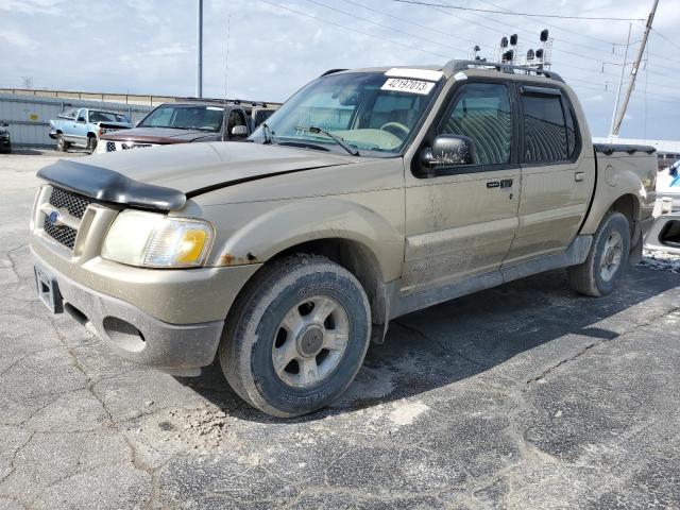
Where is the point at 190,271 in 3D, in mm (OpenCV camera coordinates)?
(-654, 72, 2561)

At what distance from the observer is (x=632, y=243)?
5773 millimetres

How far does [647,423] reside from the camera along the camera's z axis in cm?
323

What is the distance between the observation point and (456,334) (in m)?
4.45

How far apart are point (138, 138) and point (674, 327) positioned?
7901 mm

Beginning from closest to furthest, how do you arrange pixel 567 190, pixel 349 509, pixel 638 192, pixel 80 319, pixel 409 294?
1. pixel 349 509
2. pixel 80 319
3. pixel 409 294
4. pixel 567 190
5. pixel 638 192

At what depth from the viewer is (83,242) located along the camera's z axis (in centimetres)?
276

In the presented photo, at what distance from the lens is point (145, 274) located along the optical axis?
255 cm

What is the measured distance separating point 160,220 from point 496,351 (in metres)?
2.61

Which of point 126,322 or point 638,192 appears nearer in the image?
point 126,322

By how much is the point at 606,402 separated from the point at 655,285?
3396 millimetres

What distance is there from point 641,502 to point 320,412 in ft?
5.15

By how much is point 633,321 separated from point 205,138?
6973mm

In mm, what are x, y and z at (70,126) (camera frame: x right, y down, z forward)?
(-10722, -5097, 23250)

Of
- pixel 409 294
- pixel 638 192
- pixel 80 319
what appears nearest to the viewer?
pixel 80 319

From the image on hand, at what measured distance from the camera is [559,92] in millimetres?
4742

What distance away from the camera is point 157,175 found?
2811 millimetres

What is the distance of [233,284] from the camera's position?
2.66m

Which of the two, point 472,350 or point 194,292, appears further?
point 472,350

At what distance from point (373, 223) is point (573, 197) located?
7.52 ft

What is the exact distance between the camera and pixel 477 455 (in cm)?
284

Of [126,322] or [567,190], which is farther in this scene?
[567,190]

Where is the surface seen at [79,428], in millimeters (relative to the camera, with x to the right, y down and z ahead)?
(-1288, 858, 2885)
